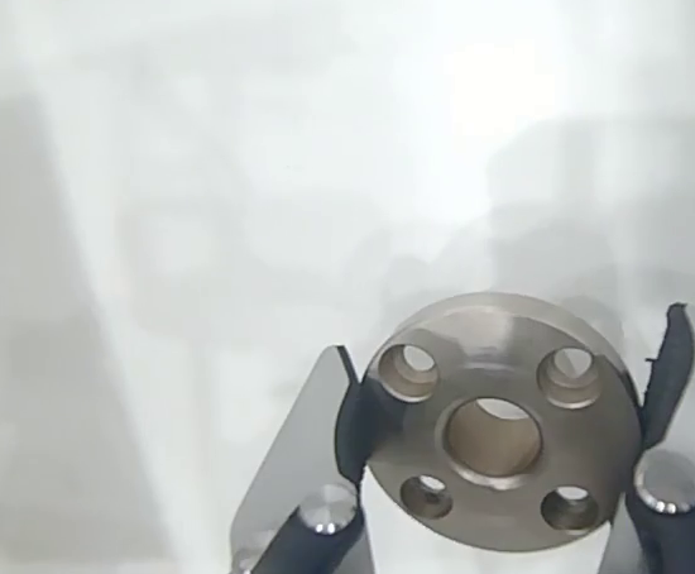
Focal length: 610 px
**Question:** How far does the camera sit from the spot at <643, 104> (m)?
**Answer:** 0.123 m.

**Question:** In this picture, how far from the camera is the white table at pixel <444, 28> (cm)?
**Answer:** 13.7 cm.

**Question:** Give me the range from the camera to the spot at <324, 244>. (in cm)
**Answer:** 16.0 cm.

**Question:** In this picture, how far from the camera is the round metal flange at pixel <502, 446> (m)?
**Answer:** 0.114 m.

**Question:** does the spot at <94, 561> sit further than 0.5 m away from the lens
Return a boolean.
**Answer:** False

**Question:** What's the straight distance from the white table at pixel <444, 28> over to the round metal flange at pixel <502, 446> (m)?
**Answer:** 0.092 m.

